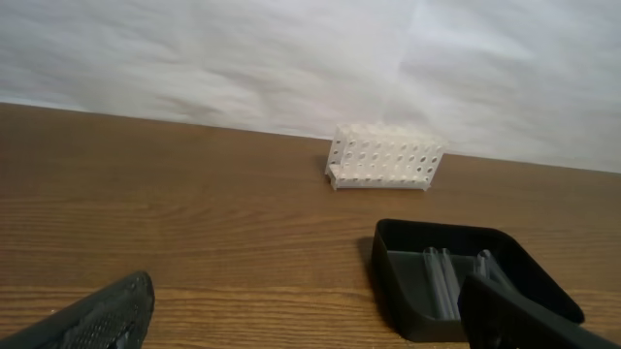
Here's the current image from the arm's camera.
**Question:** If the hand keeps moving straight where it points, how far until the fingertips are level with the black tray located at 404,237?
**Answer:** 24.5 cm

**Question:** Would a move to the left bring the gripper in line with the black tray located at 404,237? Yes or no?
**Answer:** no

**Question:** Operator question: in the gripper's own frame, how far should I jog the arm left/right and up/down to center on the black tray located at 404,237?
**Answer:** right: 10.7 cm; down: 16.5 cm

